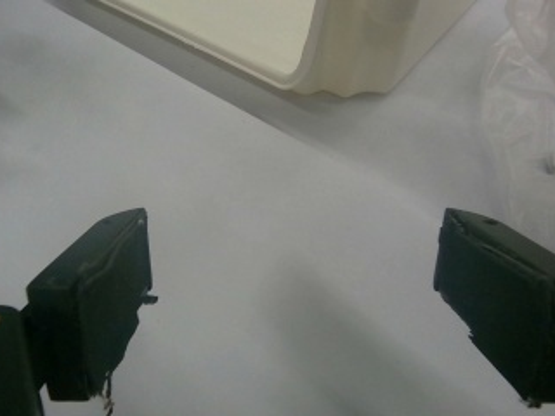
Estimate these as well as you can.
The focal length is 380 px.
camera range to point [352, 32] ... 163 mm
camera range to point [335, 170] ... 182 mm
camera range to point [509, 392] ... 130 mm
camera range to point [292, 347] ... 141 mm
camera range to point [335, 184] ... 178 mm
